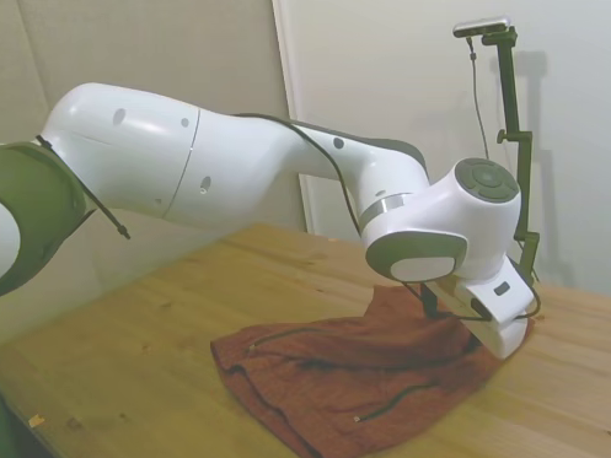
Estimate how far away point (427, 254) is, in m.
0.502
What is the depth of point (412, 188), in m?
0.546
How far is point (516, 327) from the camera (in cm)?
58.3
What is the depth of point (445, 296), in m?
0.671
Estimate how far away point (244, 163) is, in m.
0.418
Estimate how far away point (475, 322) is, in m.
0.632
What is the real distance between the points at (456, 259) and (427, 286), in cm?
22.3
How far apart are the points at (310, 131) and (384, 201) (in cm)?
11.3
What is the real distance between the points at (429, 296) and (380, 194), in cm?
26.6
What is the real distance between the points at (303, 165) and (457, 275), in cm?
22.6
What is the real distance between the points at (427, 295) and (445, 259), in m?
0.247
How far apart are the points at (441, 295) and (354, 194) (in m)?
0.214
